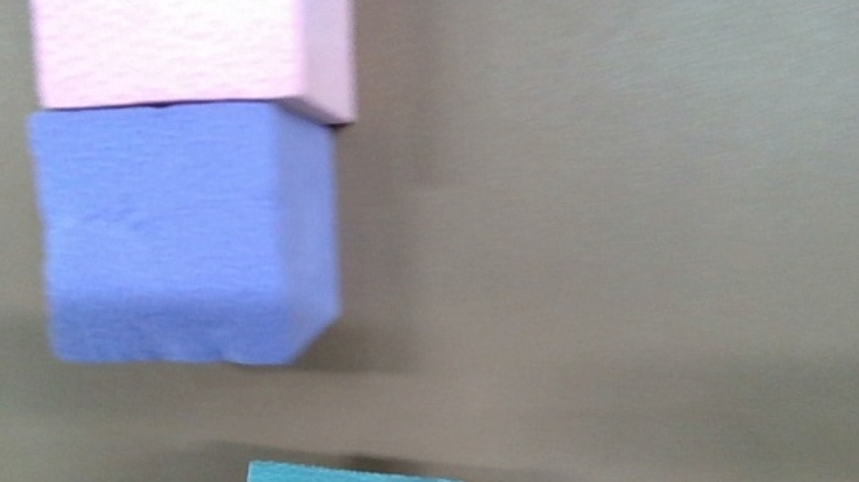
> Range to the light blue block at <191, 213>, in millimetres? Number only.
141
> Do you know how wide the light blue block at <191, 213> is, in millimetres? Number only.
77
